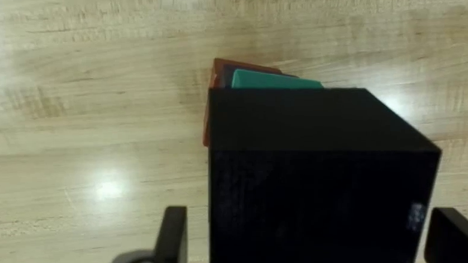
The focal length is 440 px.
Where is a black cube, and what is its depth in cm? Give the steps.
Position in the image: (324, 164)
Opposite edges: (209, 206), (427, 206)
Apparent span = 427 - 209 = 218 px
Actual span ~ 6.6 cm
Depth = focal length * actual span / apparent span = 440 * 6.6 / 218 = 13.3 cm
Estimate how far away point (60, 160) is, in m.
0.355
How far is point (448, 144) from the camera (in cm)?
34.9
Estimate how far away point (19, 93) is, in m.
0.331
